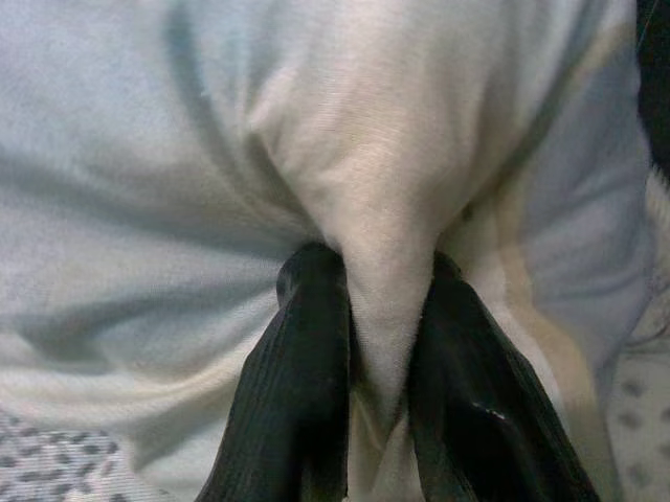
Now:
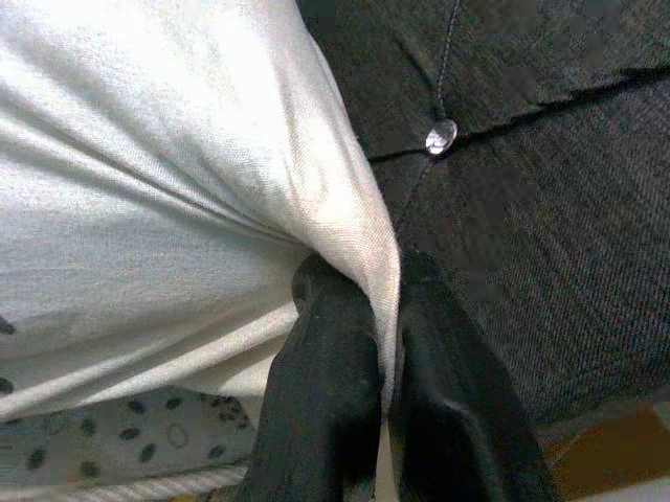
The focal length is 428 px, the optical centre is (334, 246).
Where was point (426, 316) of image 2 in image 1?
on the gripper
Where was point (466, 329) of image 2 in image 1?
on the gripper
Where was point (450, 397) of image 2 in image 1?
on the gripper
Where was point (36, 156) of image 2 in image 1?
out of view
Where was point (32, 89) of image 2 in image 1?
out of view
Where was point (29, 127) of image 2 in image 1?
out of view
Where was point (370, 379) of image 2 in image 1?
on the gripper
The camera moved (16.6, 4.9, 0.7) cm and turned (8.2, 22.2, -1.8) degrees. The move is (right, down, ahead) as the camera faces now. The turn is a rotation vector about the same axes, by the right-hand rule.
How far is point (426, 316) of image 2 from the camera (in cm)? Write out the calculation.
Match in image 1: it moves with the camera, so can't triangulate
Estimated depth ≈ 6.6 cm
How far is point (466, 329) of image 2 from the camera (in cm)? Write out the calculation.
Match in image 1: it moves with the camera, so can't triangulate
Estimated depth ≈ 6.6 cm
